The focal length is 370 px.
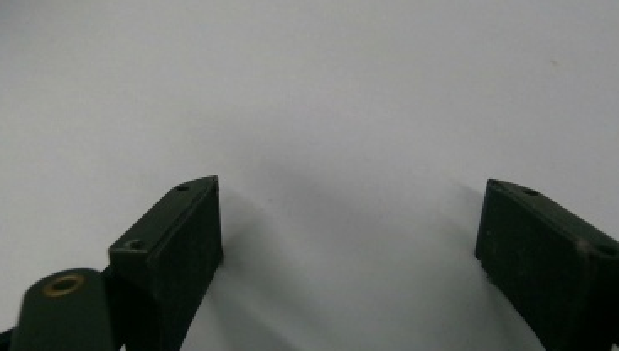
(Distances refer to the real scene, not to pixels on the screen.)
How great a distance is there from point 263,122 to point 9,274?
8.6 cm

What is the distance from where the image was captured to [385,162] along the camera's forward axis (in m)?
0.12

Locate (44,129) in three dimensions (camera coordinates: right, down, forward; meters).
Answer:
(-0.092, -0.016, 0.127)

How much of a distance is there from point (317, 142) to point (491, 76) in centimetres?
7.0

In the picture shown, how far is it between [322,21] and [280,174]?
7.3 cm

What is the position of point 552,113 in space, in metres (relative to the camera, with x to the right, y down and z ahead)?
(0.084, -0.021, 0.125)

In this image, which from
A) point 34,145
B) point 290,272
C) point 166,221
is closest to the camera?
point 166,221

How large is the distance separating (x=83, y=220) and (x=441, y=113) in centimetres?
12.0

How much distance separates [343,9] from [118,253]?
132 millimetres

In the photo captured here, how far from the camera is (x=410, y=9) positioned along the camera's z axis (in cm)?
15.2

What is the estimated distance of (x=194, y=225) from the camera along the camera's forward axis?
7.6cm

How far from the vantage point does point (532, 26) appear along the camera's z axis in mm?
146

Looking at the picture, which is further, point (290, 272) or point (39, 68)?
point (39, 68)

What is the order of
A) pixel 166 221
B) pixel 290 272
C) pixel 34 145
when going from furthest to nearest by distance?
pixel 34 145, pixel 290 272, pixel 166 221

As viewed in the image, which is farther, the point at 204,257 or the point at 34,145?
the point at 34,145

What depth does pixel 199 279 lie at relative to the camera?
7.9cm

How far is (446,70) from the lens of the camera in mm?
135

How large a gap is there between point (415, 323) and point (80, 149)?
118 millimetres

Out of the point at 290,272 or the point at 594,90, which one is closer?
the point at 290,272

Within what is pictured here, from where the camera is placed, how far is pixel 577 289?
58mm

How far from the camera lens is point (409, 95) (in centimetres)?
13.0

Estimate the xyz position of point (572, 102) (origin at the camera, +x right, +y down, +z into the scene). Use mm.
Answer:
(93, -26, 127)

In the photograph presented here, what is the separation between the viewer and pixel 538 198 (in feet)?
0.24
